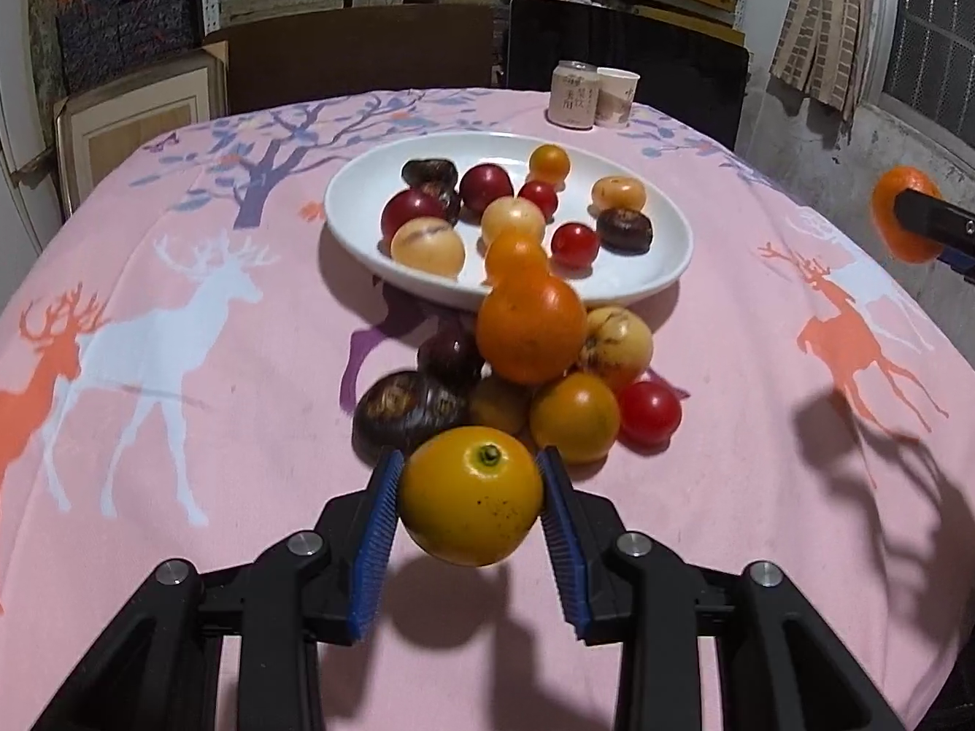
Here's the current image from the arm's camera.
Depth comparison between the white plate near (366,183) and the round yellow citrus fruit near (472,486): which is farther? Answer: The white plate.
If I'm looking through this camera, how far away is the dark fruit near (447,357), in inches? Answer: 7.8 inches.
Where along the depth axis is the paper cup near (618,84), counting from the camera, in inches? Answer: 20.3 inches.
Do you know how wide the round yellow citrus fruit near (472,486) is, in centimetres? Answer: 3.4 centimetres.
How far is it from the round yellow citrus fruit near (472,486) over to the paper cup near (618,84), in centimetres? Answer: 61.0 centimetres.
